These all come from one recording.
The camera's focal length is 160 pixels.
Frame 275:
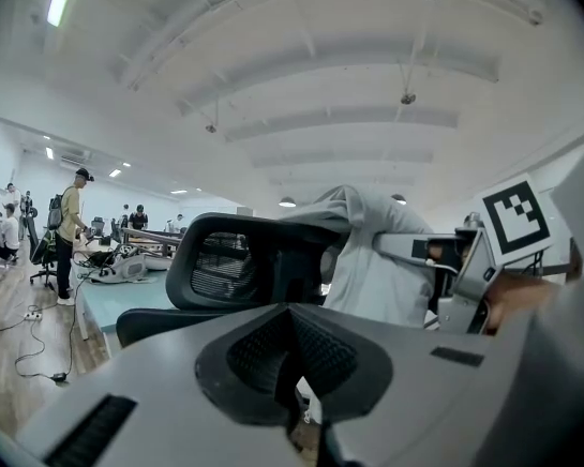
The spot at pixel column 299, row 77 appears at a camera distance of 1.95 m.
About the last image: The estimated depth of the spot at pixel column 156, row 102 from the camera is 2.02 m.
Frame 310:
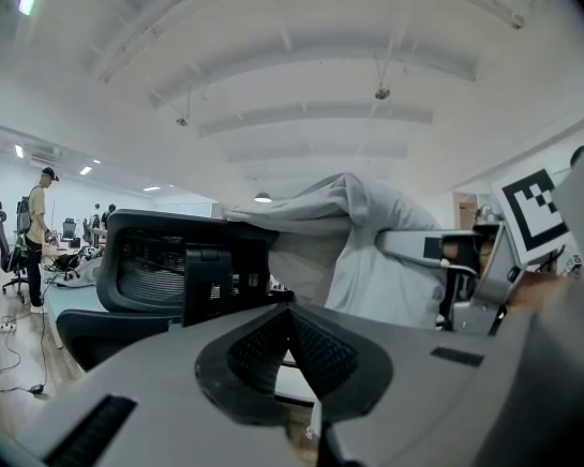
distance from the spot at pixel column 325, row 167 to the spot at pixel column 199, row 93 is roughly 3.97 m
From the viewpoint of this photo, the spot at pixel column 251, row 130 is 3.40 m away.
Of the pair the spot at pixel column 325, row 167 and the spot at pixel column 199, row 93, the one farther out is the spot at pixel column 325, row 167.
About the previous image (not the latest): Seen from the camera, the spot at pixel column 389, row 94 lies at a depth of 1.99 m.
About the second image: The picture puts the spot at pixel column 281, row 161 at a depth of 4.76 m.
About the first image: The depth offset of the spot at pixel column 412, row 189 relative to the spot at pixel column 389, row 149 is 1.33 m.
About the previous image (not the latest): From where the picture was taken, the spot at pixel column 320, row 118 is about 2.94 m away.
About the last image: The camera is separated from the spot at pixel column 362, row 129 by 3.07 m.
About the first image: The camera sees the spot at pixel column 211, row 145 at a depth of 3.68 m.
